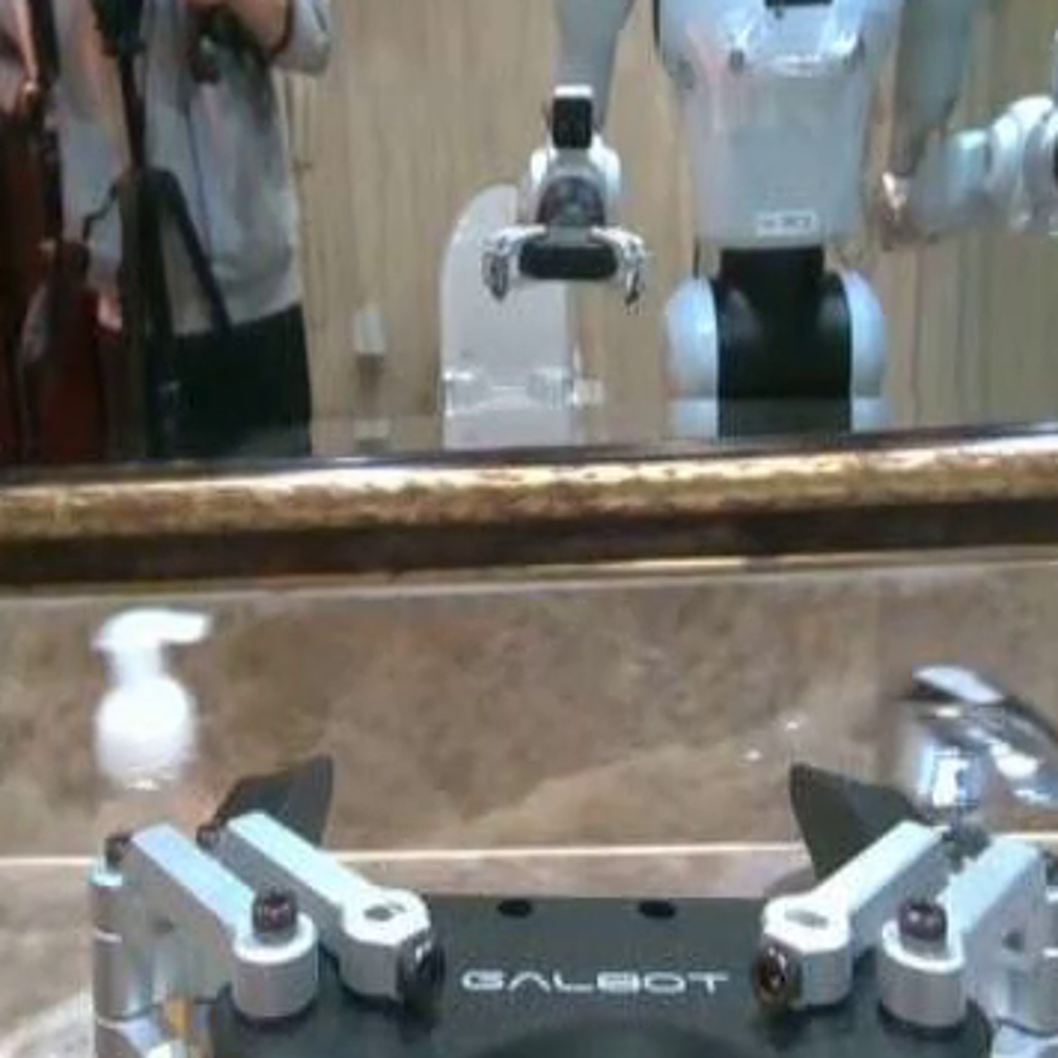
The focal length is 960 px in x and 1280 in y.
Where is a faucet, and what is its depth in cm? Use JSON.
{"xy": [967, 753], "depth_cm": 37.7}
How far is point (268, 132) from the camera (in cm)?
149.2
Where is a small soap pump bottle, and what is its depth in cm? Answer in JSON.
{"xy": [141, 726], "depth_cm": 41.1}
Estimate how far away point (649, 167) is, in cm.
256.5
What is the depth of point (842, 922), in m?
0.119
